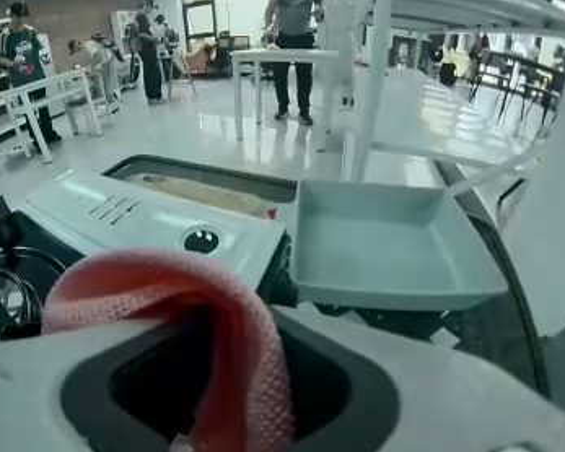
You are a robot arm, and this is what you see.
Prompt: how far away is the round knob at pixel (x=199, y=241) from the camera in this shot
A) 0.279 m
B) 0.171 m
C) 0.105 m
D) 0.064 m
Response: B

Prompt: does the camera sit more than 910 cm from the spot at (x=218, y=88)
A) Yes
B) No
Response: B

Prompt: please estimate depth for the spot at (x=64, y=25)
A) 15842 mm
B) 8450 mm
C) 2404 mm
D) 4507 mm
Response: C

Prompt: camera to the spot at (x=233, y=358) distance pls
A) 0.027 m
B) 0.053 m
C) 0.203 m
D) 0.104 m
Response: D

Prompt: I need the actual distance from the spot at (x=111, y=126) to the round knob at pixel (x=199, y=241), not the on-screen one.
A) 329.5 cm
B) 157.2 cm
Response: A

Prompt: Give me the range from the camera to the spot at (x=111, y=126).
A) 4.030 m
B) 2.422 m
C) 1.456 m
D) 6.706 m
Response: B

